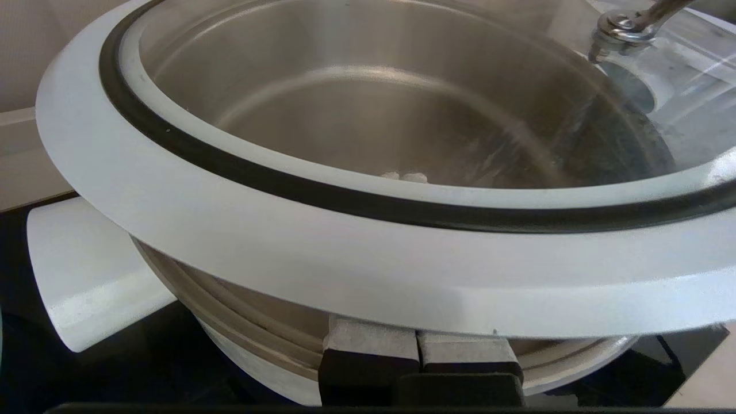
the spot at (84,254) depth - 16.0 cm
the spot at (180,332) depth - 23.5 cm
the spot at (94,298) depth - 15.5 cm
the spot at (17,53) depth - 30.5 cm
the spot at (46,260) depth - 15.6 cm
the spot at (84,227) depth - 16.7 cm
